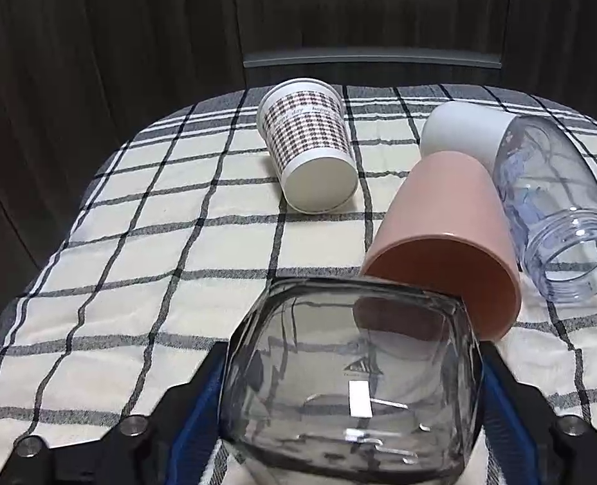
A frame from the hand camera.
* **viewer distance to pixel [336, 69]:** 82.7 centimeters
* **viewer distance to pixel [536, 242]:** 18.4 centimeters
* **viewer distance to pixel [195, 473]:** 7.5 centimeters
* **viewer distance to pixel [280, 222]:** 27.8 centimeters
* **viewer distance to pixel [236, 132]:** 39.5 centimeters
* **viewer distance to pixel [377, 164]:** 32.3 centimeters
